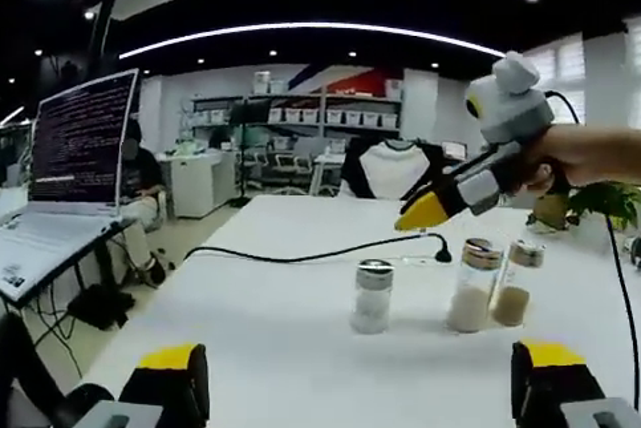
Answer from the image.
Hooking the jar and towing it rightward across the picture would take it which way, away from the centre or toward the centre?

away from the centre

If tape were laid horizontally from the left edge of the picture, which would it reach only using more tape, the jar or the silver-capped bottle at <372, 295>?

the jar

